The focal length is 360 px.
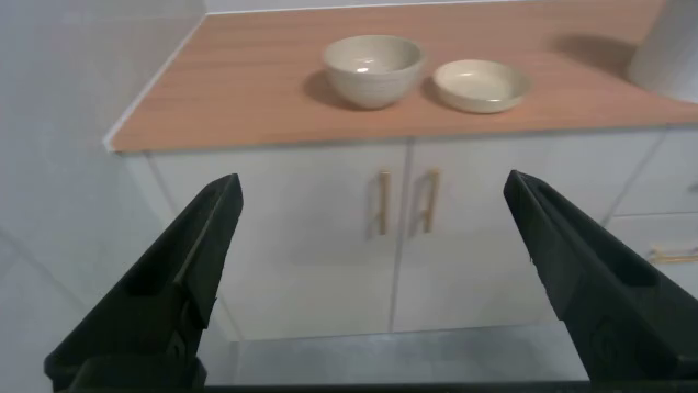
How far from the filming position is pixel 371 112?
0.50 meters

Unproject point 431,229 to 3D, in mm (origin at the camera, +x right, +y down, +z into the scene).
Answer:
(150, 60, 650)

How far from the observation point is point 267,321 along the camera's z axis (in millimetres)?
841

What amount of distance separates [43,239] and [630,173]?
32.23 inches

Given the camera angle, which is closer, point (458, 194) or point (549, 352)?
point (458, 194)

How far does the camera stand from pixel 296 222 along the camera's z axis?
2.005 feet

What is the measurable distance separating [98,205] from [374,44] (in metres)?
0.44

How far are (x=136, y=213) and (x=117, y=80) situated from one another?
0.19 m

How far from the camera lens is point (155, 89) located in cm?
55.8

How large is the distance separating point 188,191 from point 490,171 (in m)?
0.47

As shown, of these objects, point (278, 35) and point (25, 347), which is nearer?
point (25, 347)

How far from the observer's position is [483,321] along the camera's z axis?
3.008 ft

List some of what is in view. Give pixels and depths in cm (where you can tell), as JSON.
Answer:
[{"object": "deep cream bowl", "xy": [373, 70]}, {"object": "shallow cream dish", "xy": [480, 83], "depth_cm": 55.4}]

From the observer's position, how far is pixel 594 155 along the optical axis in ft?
1.82

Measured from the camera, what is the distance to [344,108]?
0.52m

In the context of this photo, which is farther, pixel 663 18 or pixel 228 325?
pixel 228 325

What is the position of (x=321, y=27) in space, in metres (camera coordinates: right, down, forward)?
(-0.060, -0.358, 0.763)

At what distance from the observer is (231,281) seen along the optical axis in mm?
716
